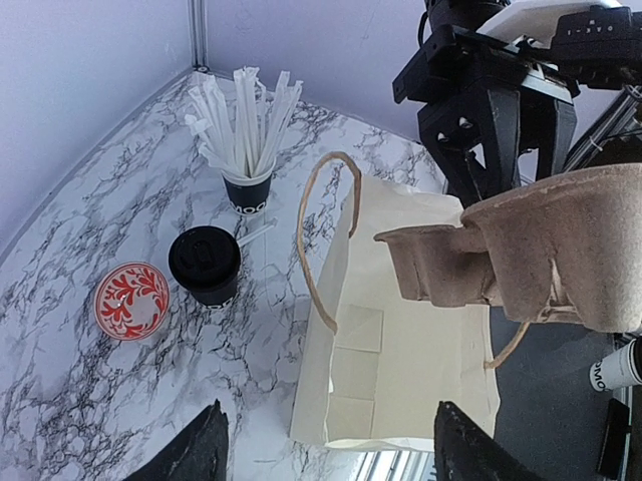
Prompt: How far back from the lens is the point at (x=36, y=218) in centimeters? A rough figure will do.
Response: 49

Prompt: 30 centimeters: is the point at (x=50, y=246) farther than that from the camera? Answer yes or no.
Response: yes

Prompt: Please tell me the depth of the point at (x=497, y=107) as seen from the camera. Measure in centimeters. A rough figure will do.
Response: 13

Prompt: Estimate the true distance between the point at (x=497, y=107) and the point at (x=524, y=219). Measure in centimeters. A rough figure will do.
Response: 7

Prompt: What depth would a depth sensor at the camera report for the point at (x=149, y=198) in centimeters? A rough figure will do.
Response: 55

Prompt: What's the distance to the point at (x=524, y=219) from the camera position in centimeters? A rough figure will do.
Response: 9

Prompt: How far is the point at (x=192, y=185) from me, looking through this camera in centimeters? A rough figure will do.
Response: 58

